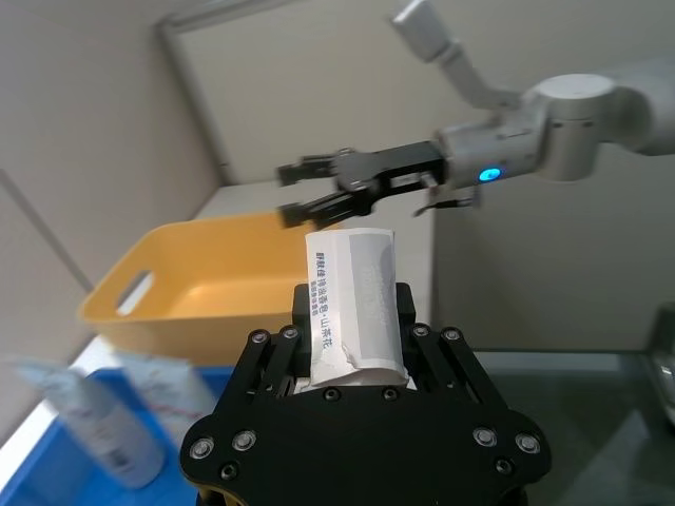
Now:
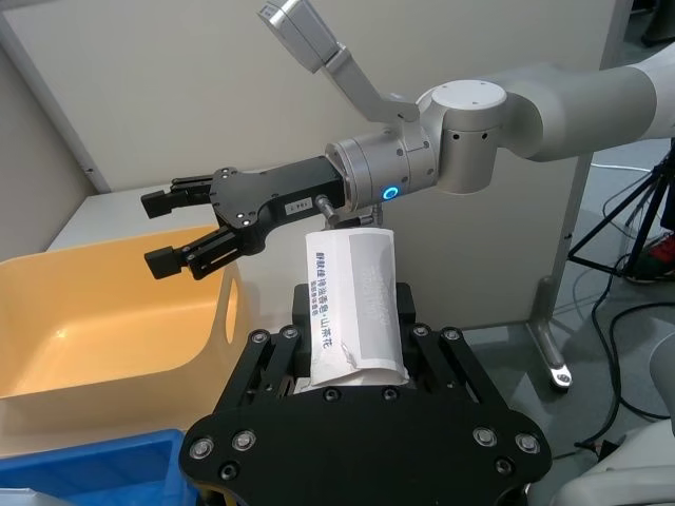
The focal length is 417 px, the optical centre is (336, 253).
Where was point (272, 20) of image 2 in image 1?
[395, 20]
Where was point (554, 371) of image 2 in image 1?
[671, 411]
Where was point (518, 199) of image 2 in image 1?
[638, 214]
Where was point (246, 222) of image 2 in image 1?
[360, 187]
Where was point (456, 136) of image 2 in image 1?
[558, 125]
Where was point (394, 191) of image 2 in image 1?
[492, 173]
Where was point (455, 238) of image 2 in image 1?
[561, 251]
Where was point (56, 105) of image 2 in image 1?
[206, 108]
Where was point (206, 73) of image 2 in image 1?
[329, 80]
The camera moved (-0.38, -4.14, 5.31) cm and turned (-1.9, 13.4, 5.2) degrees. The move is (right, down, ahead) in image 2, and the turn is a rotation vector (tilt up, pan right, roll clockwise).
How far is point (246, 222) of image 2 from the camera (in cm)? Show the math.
Match in image 1: (360, 187)
Lens distortion: small
With the camera's turn undone = (360, 187) rotated by (1.9, -13.4, -5.2) degrees = (255, 174)
Parallax in y = 174 - 222 = -48 px
Pixels from centre = 174 - 253 = -79 px
Depth = (focal length · move down - pixels from centre · move ahead) / parallax = (417 · (-4.14) - (-79) · 5.31) / (-48) = (-1726.38 - (-419.49)) / (-48) = -1306.89 / (-48) = 27.2 cm
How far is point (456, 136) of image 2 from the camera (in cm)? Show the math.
Match in image 1: (558, 125)
Lens distortion: small
With the camera's turn undone = (558, 125) rotated by (1.9, -13.4, -5.2) degrees = (435, 107)
Parallax in y = 107 - 136 = -29 px
Pixels from centre = 107 - 253 = -146 px
Depth = (focal length · move down - pixels from centre · move ahead) / parallax = (417 · (-4.14) - (-146) · 5.31) / (-29) = (-1726.38 - (-775.26)) / (-29) = -951.12 / (-29) = 32.8 cm
